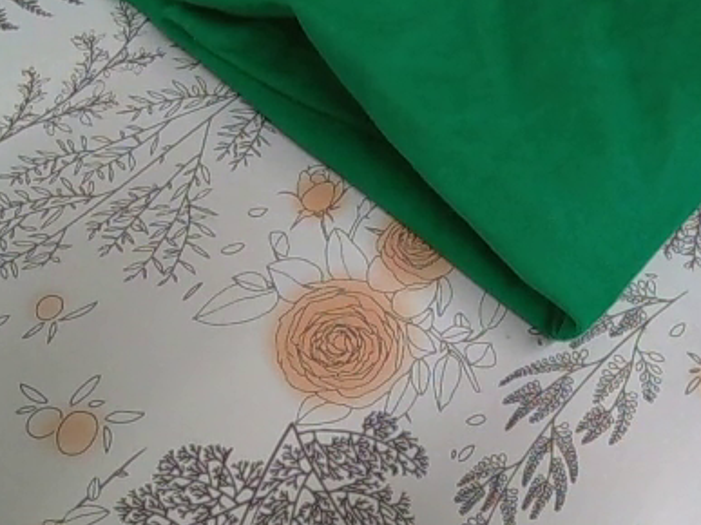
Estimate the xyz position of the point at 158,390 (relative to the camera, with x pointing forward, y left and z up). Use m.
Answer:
(0.205, 0.055, -0.037)

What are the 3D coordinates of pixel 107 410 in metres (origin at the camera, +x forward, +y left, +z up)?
(0.203, 0.068, -0.042)

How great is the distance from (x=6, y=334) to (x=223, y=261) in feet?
0.22

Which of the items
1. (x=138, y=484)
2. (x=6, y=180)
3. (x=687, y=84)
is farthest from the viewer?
(x=6, y=180)

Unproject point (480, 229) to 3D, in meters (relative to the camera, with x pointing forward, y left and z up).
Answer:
(0.202, -0.038, 0.010)

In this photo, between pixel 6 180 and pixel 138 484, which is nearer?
pixel 138 484

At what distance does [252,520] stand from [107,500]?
39 millimetres

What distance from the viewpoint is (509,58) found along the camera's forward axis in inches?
9.34

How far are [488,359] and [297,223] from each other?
7.6cm

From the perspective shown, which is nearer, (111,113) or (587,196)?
(587,196)

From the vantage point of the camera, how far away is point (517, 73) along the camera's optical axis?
0.765 feet

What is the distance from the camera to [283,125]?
0.25 m

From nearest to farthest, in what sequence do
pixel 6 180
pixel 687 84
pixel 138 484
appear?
pixel 138 484
pixel 687 84
pixel 6 180

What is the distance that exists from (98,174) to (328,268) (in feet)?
0.28

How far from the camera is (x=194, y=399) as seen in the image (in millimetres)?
203

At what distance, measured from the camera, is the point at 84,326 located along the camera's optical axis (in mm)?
217

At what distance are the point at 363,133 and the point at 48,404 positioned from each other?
0.13 meters

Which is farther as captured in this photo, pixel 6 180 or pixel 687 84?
pixel 6 180

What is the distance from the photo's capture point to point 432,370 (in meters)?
0.20

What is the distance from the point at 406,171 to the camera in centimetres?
23.7

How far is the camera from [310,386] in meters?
0.20

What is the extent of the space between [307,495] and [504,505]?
53mm

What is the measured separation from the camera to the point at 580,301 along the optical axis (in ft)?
0.64
